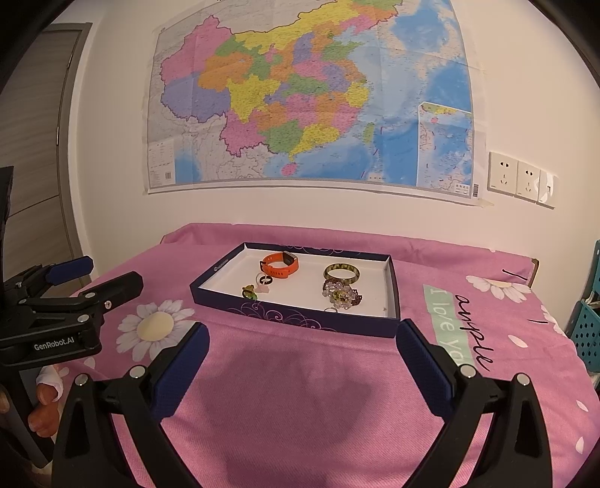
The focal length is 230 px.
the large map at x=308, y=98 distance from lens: 409 mm
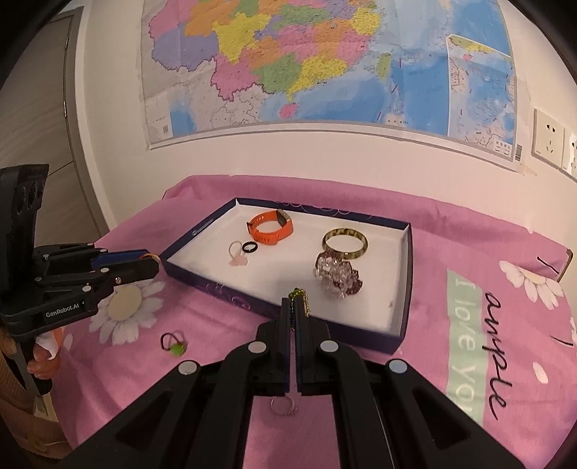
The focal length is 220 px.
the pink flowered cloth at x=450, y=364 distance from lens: 144 mm
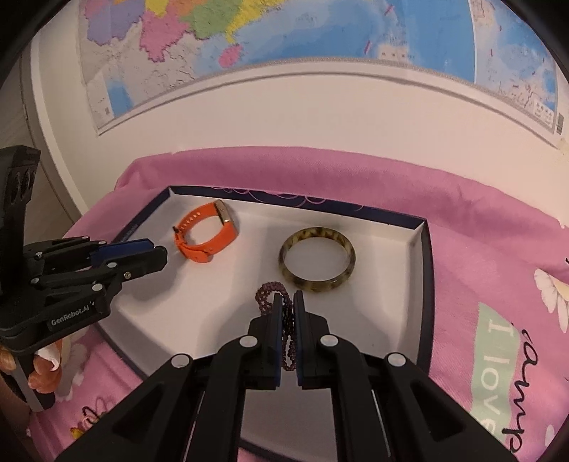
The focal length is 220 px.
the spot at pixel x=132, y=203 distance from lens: 313 mm
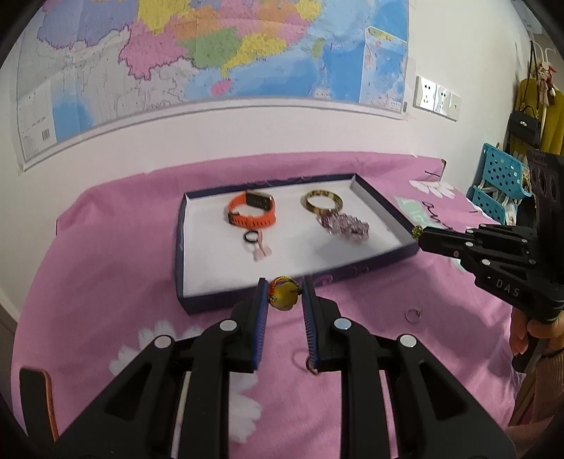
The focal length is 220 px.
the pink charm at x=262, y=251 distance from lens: 259 mm
